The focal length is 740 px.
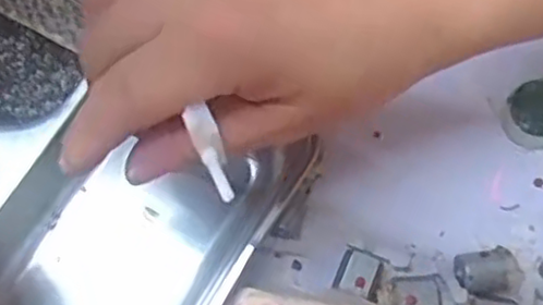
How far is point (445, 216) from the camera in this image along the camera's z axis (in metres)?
0.361

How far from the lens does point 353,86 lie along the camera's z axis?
22.5cm

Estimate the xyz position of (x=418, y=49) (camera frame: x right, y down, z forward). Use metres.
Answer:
(0.046, -0.032, 0.229)

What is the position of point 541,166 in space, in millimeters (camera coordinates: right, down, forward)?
(136, 7, 369)

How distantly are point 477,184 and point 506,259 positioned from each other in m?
0.044

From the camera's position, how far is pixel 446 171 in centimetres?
36.8

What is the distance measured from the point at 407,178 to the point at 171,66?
0.179 meters

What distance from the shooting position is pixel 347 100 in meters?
0.228

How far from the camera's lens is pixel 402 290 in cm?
33.6

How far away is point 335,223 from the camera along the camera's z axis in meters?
0.359

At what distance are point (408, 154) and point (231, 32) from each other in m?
0.179

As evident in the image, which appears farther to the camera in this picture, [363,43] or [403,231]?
[403,231]

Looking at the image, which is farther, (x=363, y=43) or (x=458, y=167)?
(x=458, y=167)

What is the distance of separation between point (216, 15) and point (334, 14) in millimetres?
35

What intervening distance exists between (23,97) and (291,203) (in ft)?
0.451

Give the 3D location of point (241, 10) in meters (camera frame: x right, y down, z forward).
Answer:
(-0.009, -0.041, 0.213)

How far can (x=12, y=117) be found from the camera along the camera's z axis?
0.352 m

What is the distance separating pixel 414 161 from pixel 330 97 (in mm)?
154

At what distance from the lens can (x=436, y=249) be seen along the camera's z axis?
1.167ft

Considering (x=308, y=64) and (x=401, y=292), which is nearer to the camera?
(x=308, y=64)

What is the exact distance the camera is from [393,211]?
36.2 cm
